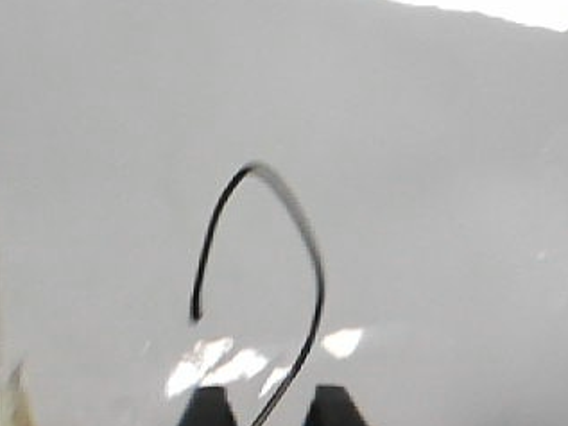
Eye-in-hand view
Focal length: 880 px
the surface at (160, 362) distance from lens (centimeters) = 24.5
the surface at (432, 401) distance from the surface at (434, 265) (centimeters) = 4.9
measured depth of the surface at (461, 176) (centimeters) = 33.8
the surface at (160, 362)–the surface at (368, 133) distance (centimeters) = 11.2
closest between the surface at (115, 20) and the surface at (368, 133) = surface at (115, 20)
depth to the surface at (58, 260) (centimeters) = 22.6
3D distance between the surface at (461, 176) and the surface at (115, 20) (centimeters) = 15.5
